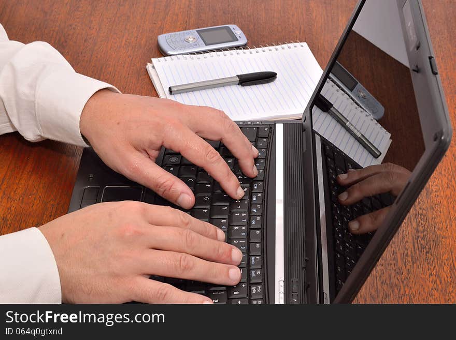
The spot at [167, 253] is at a depth of 0.795 metres.
The black pen at [226, 82] appears at a camera distance of 1.021 metres.
As far as I can tell, the shirt cuff at [65, 104] is 0.916 metres from the camera.
The distance from the camera to the spiral binding wire at [233, 51] comes out to 1.071 metres.
Comparing the spot at [35, 241] and the silver mobile phone at [201, 40], the more distant object is the silver mobile phone at [201, 40].
